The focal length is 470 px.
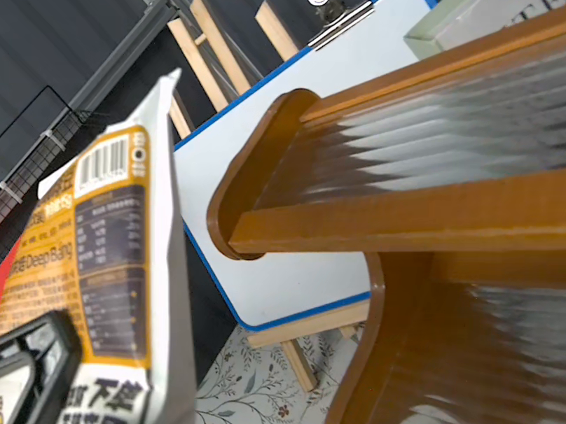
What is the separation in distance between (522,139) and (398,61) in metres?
0.24

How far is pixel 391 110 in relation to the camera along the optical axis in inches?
9.70

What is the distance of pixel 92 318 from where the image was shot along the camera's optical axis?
99mm

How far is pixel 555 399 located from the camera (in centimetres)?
27.5

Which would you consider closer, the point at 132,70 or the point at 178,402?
the point at 178,402

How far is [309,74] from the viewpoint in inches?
17.09

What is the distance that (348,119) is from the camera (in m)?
0.27

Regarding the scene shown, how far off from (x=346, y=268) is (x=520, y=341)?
0.634ft

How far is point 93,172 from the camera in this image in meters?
0.10

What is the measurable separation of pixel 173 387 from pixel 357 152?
17.0 centimetres

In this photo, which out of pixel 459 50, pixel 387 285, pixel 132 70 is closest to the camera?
pixel 459 50

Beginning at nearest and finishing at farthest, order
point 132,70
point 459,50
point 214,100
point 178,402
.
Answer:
point 178,402, point 459,50, point 214,100, point 132,70

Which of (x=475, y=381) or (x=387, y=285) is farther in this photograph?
(x=387, y=285)

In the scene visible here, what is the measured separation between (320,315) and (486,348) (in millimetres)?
202

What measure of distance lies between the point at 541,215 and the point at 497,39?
0.10 meters

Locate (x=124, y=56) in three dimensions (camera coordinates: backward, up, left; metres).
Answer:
(-0.631, 0.207, 0.221)

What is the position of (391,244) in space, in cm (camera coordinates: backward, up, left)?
(-18.8, -1.1, -3.4)

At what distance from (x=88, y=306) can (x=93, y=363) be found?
1.2 cm

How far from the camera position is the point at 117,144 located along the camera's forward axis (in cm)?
10.1

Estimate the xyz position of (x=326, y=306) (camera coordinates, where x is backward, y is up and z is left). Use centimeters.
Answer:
(-50.1, -8.6, -3.5)

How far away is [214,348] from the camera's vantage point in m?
0.72

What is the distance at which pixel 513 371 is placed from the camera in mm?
292

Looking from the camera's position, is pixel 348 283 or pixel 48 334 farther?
pixel 348 283
